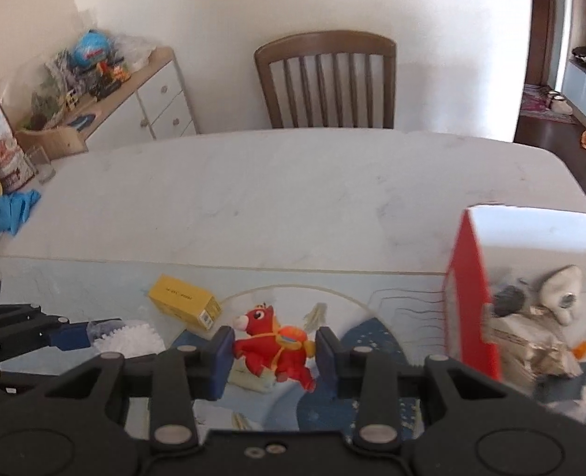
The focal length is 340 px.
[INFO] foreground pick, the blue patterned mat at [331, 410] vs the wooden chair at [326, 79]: blue patterned mat
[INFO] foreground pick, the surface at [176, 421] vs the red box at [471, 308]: surface at [176, 421]
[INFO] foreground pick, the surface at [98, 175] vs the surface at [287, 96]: surface at [98, 175]
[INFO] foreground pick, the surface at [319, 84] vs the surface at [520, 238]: surface at [520, 238]
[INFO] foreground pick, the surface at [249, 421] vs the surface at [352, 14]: surface at [249, 421]
